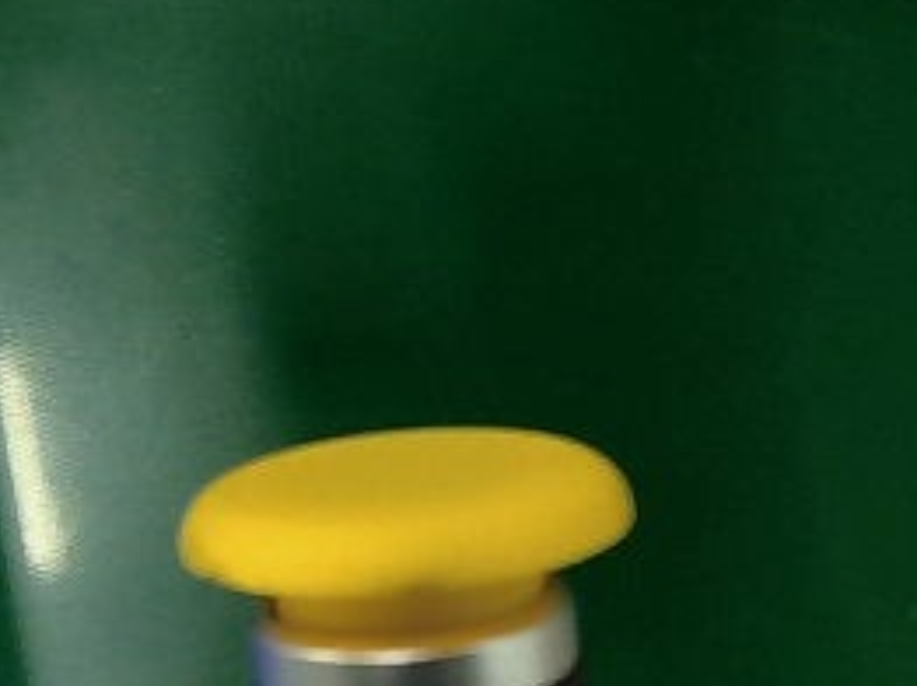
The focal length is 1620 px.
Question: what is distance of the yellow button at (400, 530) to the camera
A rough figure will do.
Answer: 0.14 metres, roughly.

